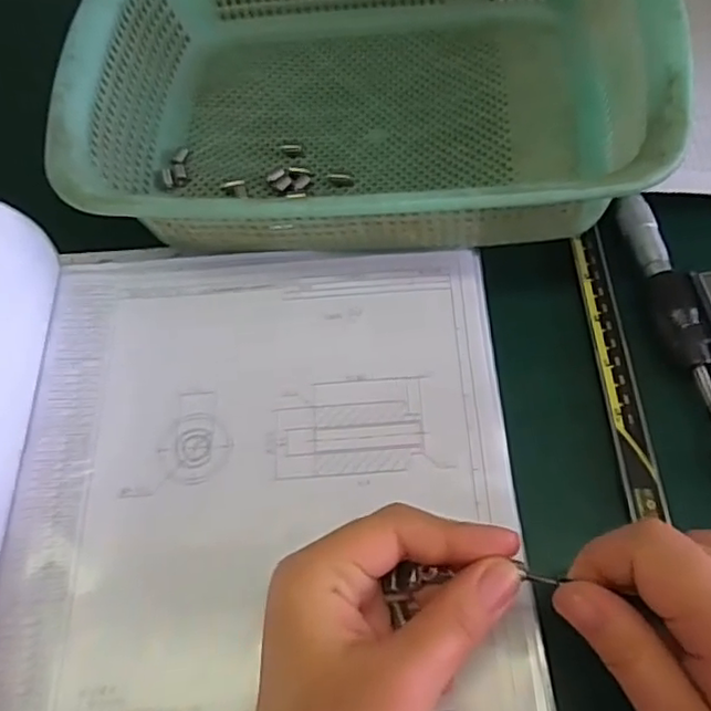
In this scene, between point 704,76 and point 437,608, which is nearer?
point 437,608

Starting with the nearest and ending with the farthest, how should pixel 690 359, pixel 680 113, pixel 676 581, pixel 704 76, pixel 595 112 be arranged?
1. pixel 676 581
2. pixel 680 113
3. pixel 690 359
4. pixel 595 112
5. pixel 704 76

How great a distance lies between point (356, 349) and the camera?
329 millimetres

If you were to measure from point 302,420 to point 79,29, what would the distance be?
0.234 m

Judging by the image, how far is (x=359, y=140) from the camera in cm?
40.4

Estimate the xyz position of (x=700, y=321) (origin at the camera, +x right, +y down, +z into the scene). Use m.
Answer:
(0.166, -0.017, 0.323)

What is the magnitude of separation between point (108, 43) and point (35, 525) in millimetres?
248

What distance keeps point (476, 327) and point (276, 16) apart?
0.861 feet

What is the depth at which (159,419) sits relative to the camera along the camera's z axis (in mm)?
320

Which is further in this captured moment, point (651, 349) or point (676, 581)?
point (651, 349)

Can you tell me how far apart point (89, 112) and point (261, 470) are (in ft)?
0.655

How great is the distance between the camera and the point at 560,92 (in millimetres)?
378

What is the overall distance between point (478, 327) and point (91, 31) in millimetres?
252

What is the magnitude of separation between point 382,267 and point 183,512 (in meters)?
0.151

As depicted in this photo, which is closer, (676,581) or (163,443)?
(676,581)

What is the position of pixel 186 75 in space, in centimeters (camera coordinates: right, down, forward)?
(-10.5, -17.5, 42.4)

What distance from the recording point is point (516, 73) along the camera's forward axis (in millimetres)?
393

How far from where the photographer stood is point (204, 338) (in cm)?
33.8

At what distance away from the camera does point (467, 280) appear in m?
0.340

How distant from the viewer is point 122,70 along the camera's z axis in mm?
374

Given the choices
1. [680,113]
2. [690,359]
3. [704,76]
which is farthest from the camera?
[704,76]

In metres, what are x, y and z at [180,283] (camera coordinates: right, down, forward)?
(-0.090, -0.038, 0.355)

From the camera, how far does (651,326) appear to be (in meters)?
0.332
